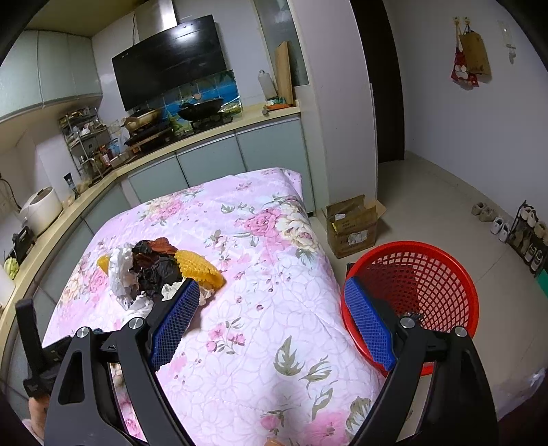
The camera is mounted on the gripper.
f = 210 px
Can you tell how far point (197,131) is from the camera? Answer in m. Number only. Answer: 1.146
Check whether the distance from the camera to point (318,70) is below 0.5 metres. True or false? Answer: False.
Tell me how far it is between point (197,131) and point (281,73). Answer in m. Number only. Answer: 0.622
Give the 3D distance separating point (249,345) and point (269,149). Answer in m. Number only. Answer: 1.118
